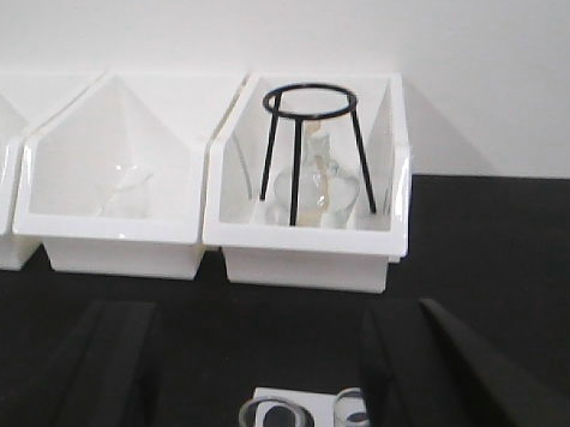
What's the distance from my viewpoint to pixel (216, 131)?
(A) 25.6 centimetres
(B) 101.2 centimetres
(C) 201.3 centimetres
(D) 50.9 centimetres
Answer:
(D) 50.9 centimetres
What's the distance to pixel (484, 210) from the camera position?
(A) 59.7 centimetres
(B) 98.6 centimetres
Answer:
(A) 59.7 centimetres
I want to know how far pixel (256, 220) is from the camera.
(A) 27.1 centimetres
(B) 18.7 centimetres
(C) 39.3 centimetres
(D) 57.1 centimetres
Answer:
(D) 57.1 centimetres
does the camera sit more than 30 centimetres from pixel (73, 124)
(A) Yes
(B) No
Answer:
(A) Yes
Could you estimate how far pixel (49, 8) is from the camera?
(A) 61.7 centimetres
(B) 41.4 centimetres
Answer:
(A) 61.7 centimetres
